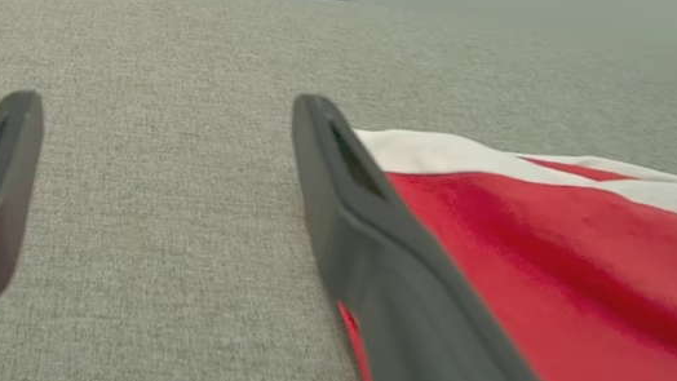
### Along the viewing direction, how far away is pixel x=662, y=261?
278 millimetres.

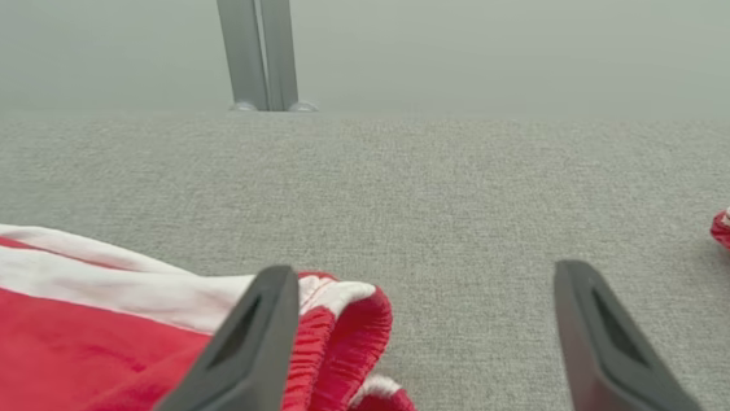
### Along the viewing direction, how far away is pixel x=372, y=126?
418 millimetres.

